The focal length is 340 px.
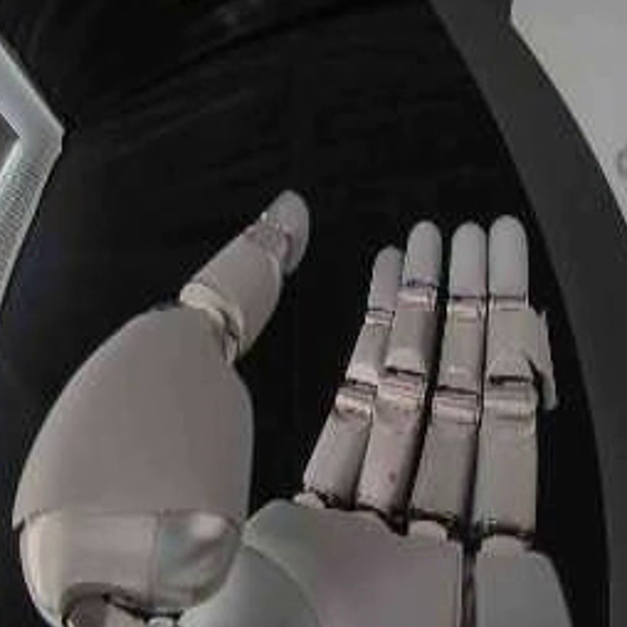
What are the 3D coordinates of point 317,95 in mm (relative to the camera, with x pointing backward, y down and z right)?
(-1101, -615, 21)

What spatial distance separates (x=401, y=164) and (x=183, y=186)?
721 mm

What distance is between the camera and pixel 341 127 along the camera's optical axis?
101.6 centimetres

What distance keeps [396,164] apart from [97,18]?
1.49 metres

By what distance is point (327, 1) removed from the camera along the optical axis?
4.266 feet

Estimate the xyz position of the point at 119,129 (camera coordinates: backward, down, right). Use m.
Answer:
(-1.381, -0.724, -0.929)

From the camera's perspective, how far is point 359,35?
118.6 cm

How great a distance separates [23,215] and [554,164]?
1.98 meters

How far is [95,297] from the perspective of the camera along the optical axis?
1017 mm

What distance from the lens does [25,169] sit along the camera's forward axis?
1.27m

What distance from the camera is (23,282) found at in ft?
3.88

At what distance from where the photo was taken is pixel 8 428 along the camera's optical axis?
0.92 meters

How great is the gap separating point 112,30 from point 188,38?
389 mm

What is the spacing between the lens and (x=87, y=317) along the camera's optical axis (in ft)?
3.27

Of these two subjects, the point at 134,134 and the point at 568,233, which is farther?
the point at 134,134

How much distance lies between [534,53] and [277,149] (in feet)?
2.84

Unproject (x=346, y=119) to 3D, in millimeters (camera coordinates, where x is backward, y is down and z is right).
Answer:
(-1023, -498, 113)

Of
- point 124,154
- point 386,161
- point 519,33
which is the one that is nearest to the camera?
point 519,33

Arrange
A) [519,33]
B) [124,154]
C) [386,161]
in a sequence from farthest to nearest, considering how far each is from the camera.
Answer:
[124,154] > [386,161] > [519,33]

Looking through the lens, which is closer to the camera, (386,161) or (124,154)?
(386,161)

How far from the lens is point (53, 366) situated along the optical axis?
96.6 cm

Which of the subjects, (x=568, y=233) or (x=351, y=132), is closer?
(x=568, y=233)

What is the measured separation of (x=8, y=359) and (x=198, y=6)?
59.43 inches
